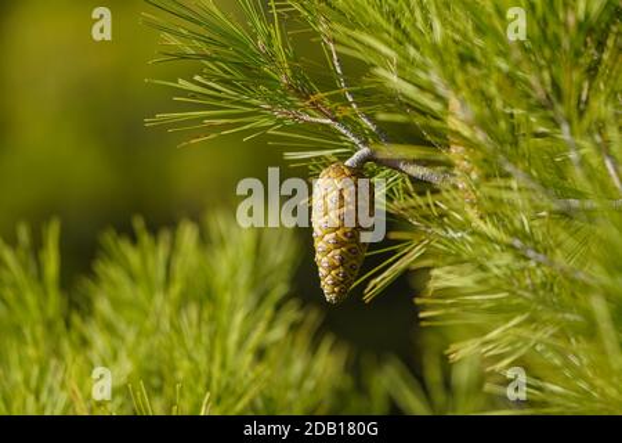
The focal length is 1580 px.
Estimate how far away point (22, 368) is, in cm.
119.0
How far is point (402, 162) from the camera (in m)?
0.867
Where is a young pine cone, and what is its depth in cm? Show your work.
Location: (337, 229)
Edge pixels: (336, 302), (339, 164)
Apparent size = sqrt((339 - 336)**2 + (302 - 164)**2) = 138 px
Physical size ~ 7.8 cm
Distance = focal length * physical size / apparent size = 1580 * 7.8 / 138 = 89.3 cm
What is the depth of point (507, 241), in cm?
81.5
